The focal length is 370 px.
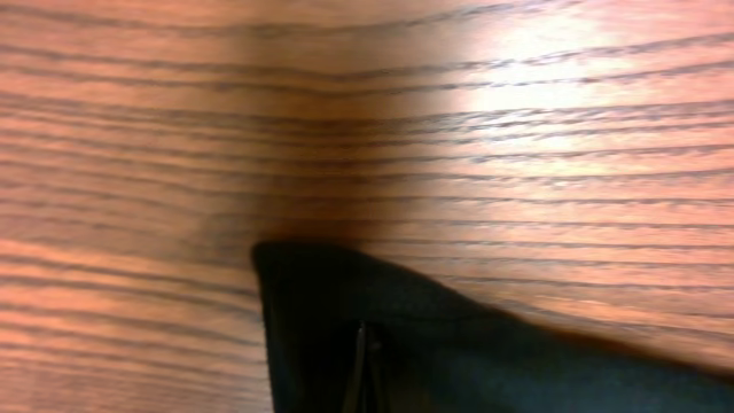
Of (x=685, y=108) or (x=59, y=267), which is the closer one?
(x=685, y=108)

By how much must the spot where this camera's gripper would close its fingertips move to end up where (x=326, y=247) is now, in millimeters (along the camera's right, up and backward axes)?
(-10, 23, -3)

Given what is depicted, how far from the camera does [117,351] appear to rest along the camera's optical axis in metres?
0.11

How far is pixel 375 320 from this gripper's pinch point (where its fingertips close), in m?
0.008

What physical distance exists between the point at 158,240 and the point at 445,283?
0.08m

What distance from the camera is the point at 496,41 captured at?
0.09 m

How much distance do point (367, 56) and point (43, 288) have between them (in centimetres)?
11.3

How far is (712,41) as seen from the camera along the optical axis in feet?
0.27

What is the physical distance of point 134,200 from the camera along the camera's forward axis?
9.9cm

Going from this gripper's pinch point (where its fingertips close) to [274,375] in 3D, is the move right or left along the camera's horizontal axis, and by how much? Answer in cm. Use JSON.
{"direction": "left", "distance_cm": 2.6}

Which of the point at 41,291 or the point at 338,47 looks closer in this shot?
the point at 338,47

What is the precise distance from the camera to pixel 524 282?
9.6cm

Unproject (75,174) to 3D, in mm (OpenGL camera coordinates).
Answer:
(-79, 9, -99)

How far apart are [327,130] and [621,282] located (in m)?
0.08

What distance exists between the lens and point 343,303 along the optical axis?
0.10m

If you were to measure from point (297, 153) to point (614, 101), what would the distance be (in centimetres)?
7.6

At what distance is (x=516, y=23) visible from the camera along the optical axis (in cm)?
8.3

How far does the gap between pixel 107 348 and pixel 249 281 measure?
5.1cm

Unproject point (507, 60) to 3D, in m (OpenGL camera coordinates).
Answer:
(0.032, 0.034, -0.085)

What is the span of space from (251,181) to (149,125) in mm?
30

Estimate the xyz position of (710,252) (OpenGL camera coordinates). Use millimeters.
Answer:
(85, -11, -91)

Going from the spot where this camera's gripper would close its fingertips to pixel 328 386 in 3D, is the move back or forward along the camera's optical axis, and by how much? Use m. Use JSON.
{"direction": "back", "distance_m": 0.033}

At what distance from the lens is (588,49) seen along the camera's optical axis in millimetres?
84

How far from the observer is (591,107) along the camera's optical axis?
8.6 cm
